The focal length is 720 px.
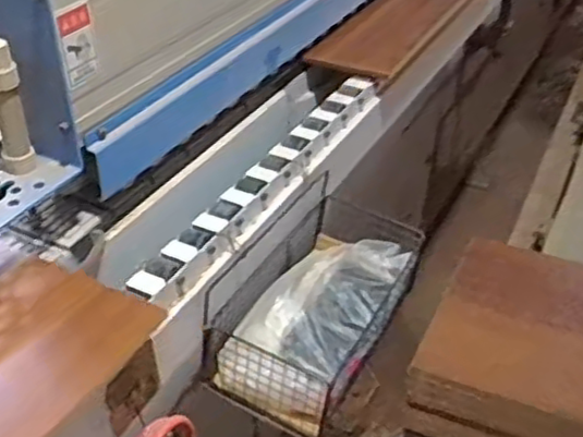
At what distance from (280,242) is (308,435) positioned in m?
0.205

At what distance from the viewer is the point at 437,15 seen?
3.434ft

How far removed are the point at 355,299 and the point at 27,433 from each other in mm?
382

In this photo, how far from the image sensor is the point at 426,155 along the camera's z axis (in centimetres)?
196.8

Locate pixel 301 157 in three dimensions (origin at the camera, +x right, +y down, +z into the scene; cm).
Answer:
(1.1, -6.8, 80.5)

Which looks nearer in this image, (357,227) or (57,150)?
(57,150)

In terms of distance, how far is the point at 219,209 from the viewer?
27.80 inches

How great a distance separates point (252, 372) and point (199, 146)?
275 mm

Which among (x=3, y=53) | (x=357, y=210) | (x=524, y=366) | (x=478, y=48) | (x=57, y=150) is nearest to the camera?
(x=3, y=53)

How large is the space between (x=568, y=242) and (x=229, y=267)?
873mm

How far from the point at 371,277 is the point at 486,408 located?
22.0 centimetres

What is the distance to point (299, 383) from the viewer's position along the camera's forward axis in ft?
2.149

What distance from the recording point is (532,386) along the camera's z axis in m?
0.675

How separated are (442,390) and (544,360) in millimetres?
115

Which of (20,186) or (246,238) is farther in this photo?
(246,238)

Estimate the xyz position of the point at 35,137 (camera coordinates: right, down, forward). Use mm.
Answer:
(-225, -71, 628)

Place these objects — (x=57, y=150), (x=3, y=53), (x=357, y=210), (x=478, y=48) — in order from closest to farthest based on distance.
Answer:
(x=3, y=53)
(x=57, y=150)
(x=357, y=210)
(x=478, y=48)

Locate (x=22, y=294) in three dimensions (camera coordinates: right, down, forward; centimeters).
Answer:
(-22.6, 6.4, 60.2)

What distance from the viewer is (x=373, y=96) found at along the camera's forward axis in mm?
958

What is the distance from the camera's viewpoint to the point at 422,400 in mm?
684

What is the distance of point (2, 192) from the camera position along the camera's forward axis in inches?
23.80

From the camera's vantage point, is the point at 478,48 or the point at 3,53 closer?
the point at 3,53

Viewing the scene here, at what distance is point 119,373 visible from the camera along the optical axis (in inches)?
22.43
